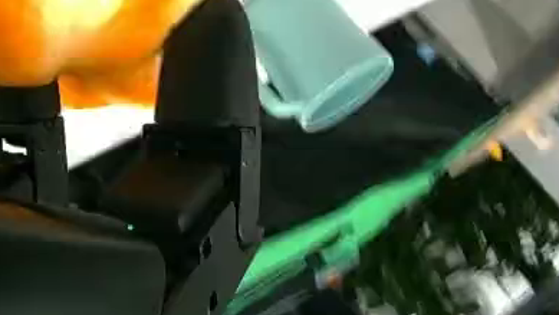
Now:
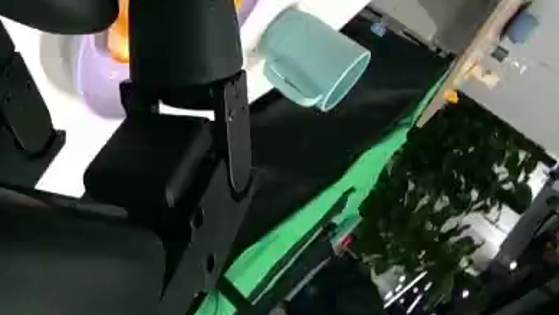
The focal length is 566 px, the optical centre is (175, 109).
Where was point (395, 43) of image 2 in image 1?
[442, 73]
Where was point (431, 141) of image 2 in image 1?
[459, 192]
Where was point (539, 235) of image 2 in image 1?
[551, 313]
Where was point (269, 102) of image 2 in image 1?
hidden
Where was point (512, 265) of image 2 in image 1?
out of view
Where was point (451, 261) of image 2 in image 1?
out of view
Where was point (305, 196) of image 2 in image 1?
[287, 224]
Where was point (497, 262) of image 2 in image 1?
out of view
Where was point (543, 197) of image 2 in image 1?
out of view
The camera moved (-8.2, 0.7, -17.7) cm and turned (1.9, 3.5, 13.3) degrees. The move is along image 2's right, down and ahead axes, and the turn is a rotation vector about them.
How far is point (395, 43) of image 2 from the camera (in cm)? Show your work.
In image 1: (442, 73)
Lens distortion: small
With the camera's turn undone = (442, 73) rotated by (-1.9, -3.5, -13.3) degrees = (388, 38)
Shift in x = 388 - 395 = -7 px, too small to triangulate
Estimated depth: about 125.5 cm
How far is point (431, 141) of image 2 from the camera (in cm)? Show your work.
In image 1: (459, 192)
Lens distortion: small
With the camera's turn undone = (459, 192) rotated by (-1.9, -3.5, -13.3) degrees = (431, 146)
Shift in y = 146 - 141 = 5 px, too small to triangulate
Estimated depth: about 376.6 cm
